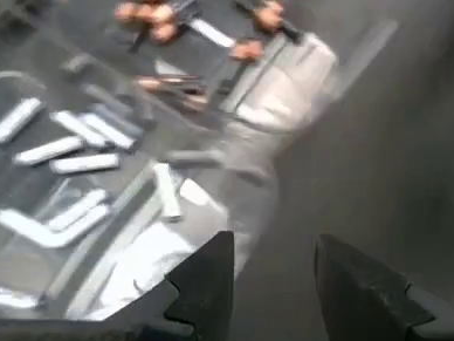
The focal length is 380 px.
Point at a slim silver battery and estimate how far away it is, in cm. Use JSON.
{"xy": [23, 111], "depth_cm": 28.6}
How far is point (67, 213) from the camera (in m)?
0.28
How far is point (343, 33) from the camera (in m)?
0.35
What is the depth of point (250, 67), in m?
0.33
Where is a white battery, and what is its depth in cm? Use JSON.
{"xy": [104, 161], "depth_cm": 28.7}
